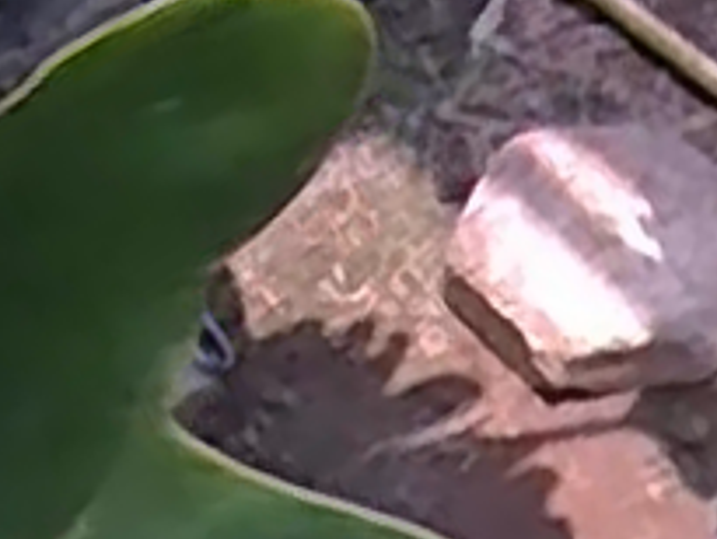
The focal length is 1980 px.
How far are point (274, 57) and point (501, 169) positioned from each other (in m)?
1.234

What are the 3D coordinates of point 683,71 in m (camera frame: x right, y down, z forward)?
(0.248, -0.152, 1.500)

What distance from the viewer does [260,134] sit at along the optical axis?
0.164 m

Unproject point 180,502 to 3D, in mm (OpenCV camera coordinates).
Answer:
(-16, 21, 186)

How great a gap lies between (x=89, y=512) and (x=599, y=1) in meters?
1.386

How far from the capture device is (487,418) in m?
1.328

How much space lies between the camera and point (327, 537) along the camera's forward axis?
187 millimetres

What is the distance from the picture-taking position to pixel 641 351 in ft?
4.230

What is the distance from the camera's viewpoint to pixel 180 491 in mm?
185

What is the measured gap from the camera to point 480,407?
133.5 centimetres

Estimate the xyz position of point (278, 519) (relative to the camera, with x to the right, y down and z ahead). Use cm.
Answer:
(-0.7, 2.3, 18.7)

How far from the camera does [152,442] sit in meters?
0.183

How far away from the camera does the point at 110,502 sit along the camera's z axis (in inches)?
7.32

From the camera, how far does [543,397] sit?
1.304m
